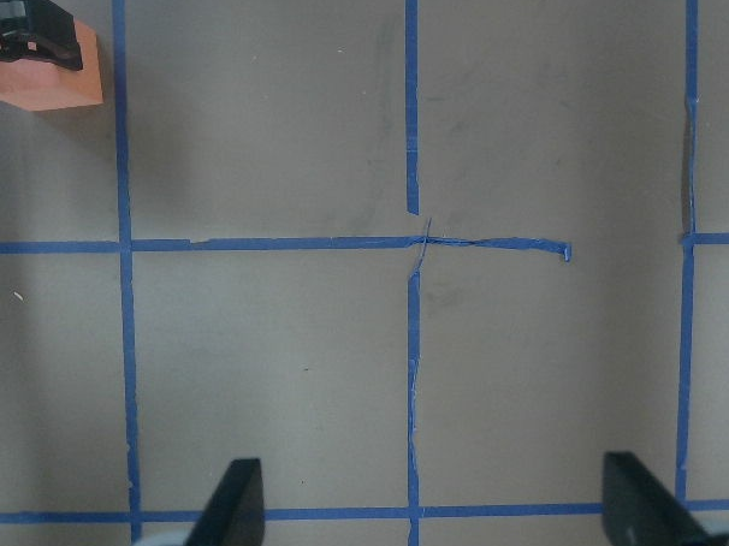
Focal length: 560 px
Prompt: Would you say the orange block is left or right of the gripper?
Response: left

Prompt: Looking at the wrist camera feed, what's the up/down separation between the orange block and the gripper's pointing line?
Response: 0.164 m up

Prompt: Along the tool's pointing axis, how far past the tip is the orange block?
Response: about 0.261 m

